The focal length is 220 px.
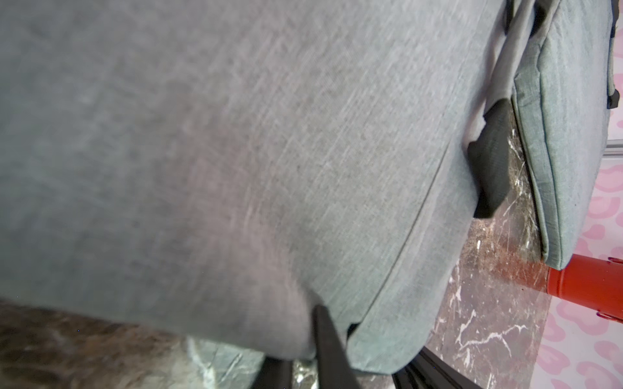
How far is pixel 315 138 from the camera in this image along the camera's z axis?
7.9cm

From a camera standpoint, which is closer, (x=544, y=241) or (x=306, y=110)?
(x=306, y=110)

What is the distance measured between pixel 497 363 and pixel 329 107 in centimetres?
46.5

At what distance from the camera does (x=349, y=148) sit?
0.087 metres

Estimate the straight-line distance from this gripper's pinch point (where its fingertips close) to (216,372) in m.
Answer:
0.050

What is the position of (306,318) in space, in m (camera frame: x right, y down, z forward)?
(0.001, 0.049, 0.091)

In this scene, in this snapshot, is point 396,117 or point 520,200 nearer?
point 396,117

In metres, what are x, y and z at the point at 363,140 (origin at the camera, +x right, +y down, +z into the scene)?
(0.024, -0.020, 0.090)

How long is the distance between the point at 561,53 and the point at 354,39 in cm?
28.5

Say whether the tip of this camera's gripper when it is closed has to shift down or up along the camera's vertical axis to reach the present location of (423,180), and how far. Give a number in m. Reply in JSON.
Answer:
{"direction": "up", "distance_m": 0.057}

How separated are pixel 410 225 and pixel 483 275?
226 millimetres

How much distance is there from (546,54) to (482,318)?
0.283 m

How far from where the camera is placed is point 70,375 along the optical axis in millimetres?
75

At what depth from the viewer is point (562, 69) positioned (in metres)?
0.221

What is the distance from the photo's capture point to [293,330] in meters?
0.084

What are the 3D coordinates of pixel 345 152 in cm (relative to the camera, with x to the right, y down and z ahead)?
(1.6, -1.5, 8.6)

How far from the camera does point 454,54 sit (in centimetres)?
12.0

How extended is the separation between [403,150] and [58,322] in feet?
0.476

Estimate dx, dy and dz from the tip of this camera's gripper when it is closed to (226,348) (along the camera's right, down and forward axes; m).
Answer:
(-0.037, 0.018, 0.008)

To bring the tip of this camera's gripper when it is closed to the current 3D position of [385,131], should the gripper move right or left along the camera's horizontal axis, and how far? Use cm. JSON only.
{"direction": "right", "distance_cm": 3.5}

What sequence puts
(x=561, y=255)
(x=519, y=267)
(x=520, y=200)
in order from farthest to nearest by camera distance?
(x=561, y=255) → (x=519, y=267) → (x=520, y=200)

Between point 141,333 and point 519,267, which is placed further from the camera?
point 519,267

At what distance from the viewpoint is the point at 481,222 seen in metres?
0.243

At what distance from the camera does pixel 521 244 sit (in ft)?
1.084

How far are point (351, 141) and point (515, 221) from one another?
1.164 feet

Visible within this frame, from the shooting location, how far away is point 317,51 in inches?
2.97

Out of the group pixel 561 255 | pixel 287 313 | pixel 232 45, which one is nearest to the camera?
pixel 232 45
